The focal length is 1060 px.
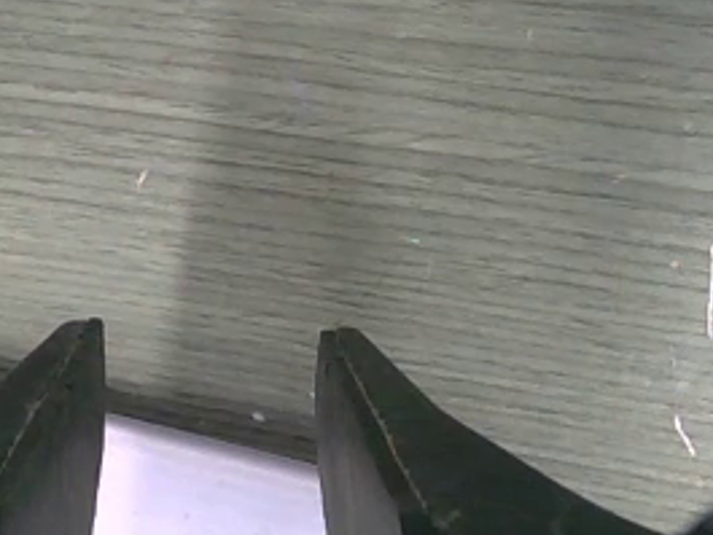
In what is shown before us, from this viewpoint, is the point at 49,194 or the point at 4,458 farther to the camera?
the point at 49,194

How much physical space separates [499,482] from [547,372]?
111mm

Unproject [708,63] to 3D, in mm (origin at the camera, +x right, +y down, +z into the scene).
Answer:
(61, -36, 190)

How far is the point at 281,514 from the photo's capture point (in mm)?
206

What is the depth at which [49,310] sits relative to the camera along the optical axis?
0.675 ft

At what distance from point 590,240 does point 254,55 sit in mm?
70

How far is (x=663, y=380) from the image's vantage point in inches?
7.81

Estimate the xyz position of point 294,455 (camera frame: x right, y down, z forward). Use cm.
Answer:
(-1.2, 3.6, 20.6)

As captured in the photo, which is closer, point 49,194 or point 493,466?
point 493,466

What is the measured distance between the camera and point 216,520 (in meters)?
0.207

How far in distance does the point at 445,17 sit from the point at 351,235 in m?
0.043

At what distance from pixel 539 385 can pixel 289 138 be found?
6.5cm

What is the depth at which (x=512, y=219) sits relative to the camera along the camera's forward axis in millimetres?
197

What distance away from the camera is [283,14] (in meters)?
0.194

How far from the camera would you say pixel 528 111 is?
0.194 meters

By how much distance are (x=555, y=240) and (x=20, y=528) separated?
0.131 meters

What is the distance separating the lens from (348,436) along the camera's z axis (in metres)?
0.110

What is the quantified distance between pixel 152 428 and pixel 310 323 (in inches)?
1.49

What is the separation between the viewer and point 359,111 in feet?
0.642

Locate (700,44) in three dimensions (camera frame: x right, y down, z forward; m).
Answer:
(0.059, -0.039, 0.190)
